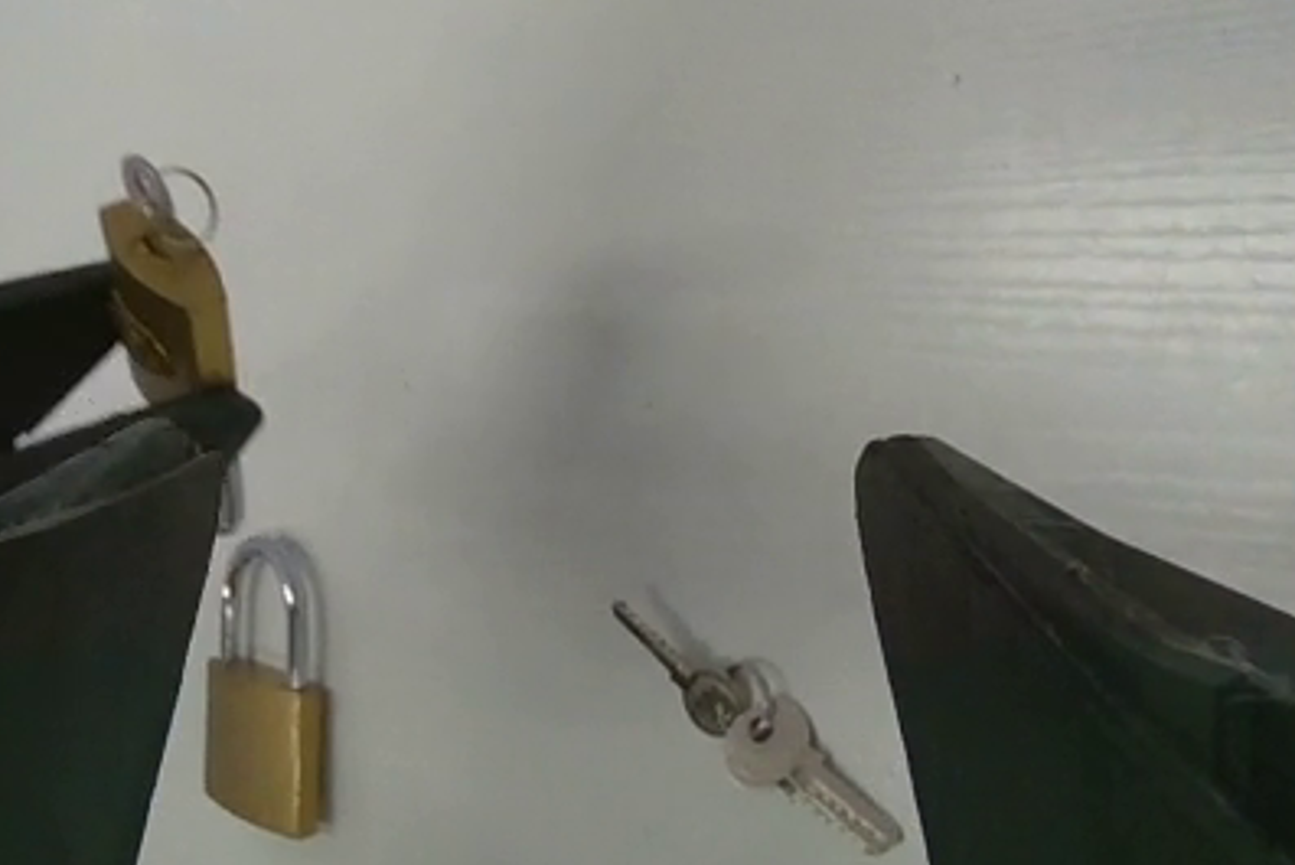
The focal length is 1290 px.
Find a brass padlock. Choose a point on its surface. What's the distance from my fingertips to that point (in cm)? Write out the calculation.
Where the fingertips would meet: pixel (531, 448), depth ≈ 14.9 cm
Brass padlock: pixel (269, 713), depth ≈ 44.9 cm
Forward = object depth - fingertip depth = 44.9 - 14.9 = 30.0 cm
Right of the fingertips ≈ -9.7 cm
Down from the fingertips ≈ 13.1 cm
Total distance = √(forward² + right² + down²) = √(30.0² + (-9.7)² + 13.1²) = 34.1 cm
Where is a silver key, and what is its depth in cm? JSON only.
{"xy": [774, 752], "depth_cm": 30.2}
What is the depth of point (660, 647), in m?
0.327
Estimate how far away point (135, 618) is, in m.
0.122
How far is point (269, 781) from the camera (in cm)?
44.8
